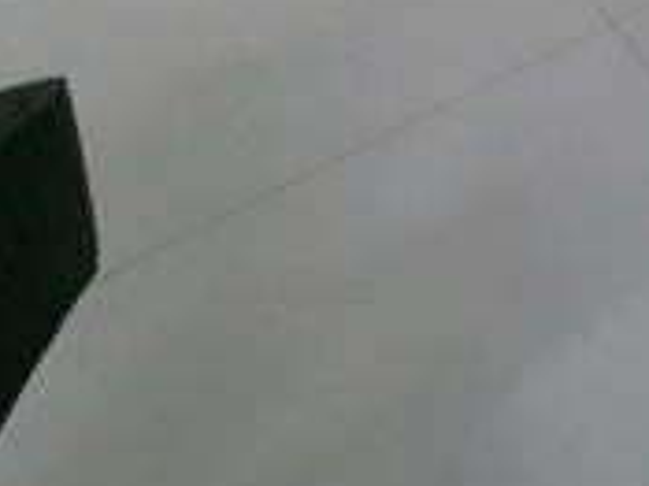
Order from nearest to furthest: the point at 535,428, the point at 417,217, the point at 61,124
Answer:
1. the point at 61,124
2. the point at 535,428
3. the point at 417,217

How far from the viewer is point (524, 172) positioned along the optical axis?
0.20 metres

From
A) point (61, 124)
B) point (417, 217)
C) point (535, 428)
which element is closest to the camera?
point (61, 124)

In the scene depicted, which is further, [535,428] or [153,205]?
[153,205]

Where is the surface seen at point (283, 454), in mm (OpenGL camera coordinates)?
(-8, -43, -169)

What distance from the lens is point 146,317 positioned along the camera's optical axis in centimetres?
18.1

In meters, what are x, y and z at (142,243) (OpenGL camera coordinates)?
(-0.040, 0.000, -0.188)

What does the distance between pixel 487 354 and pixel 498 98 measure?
68mm

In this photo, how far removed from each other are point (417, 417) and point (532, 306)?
0.120ft

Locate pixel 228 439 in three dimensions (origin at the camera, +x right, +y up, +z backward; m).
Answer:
(-0.019, -0.040, -0.170)

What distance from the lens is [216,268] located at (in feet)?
0.61

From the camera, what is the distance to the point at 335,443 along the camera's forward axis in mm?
169

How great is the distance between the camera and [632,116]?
201mm

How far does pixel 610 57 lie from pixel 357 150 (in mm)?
75

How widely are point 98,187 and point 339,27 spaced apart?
0.07m

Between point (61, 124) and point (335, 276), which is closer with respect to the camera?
point (61, 124)

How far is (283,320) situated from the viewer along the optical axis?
18.0cm

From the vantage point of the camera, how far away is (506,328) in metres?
0.18

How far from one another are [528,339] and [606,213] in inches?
1.53

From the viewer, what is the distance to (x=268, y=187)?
19.4 centimetres

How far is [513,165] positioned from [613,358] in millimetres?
52

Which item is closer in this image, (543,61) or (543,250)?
(543,250)

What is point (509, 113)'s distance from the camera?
20.2 centimetres
